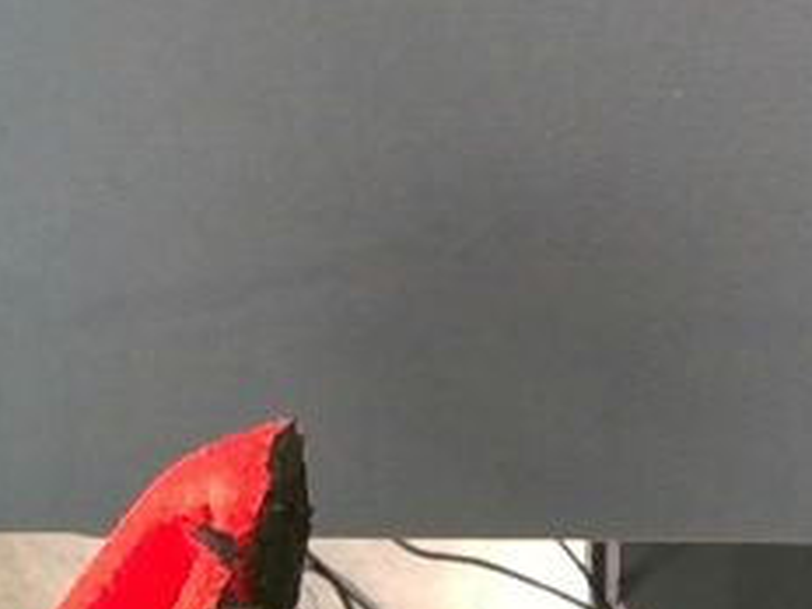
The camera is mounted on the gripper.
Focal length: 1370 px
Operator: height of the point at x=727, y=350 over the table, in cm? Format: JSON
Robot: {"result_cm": 0.0}
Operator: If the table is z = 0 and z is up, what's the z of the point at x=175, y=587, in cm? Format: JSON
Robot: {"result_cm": 20.4}
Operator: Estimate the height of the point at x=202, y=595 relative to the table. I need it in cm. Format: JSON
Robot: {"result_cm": 20.6}
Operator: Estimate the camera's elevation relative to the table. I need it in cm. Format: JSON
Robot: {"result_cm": 27.6}
